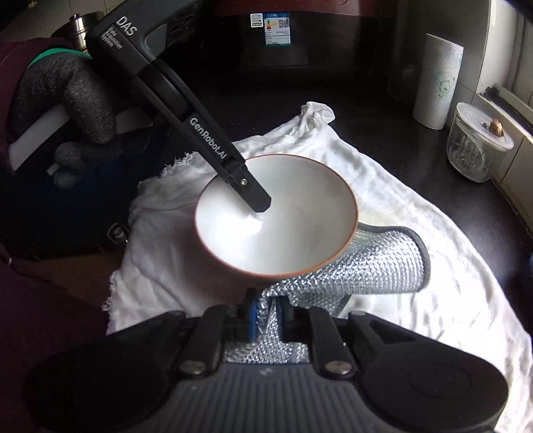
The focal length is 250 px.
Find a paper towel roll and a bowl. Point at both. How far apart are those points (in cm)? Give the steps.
Paper towel roll: at (436, 80), depth ≈ 28.3 cm
Bowl: at (293, 230), depth ≈ 17.6 cm
Gap in the image plane ≈ 37.0 cm
Depth gap = 28.3 − 17.6 = 10.7 cm
Distance = √(gap in the image plane² + depth gap²) = √(37.0² + 10.7²) = 38.5 cm
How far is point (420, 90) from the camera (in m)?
0.329
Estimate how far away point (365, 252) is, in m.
0.140
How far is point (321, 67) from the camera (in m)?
0.389
